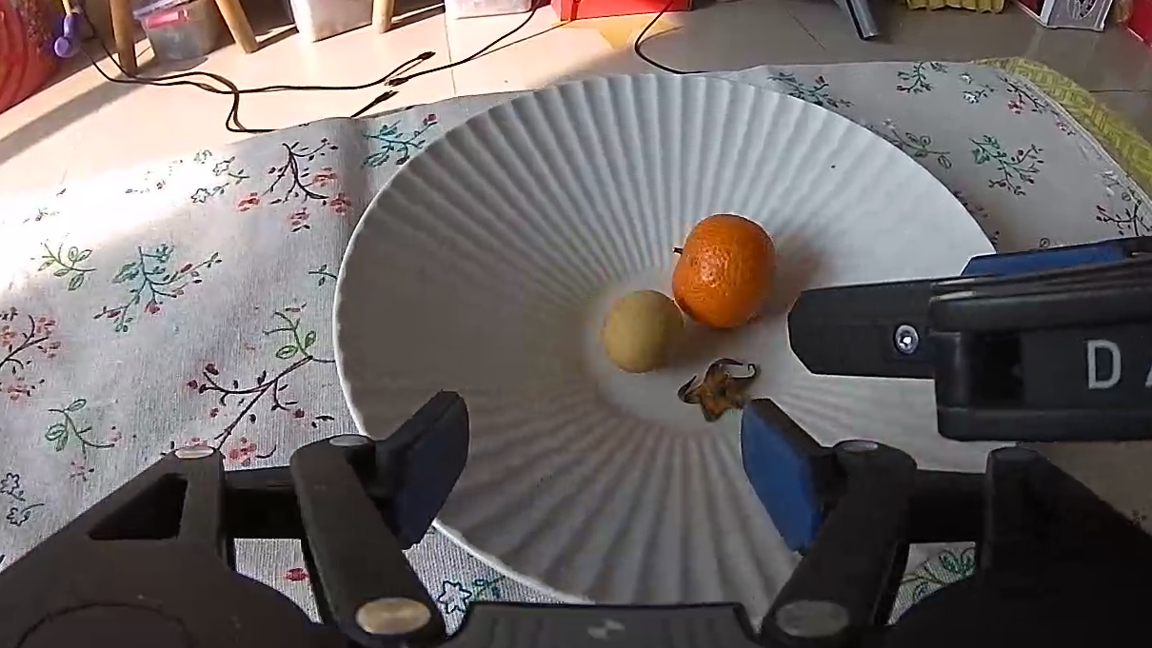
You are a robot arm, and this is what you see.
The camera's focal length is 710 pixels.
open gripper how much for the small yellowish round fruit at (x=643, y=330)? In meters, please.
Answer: 0.026 meters.
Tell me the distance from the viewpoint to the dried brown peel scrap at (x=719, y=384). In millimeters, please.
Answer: 219 millimeters.
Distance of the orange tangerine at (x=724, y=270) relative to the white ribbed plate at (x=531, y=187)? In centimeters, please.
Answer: 7.7 centimeters.
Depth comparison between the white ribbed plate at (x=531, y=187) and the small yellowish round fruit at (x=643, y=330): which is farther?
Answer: The white ribbed plate.
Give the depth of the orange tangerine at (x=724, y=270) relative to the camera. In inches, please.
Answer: 8.7 inches.
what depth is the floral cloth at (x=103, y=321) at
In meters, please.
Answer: 0.225 meters.
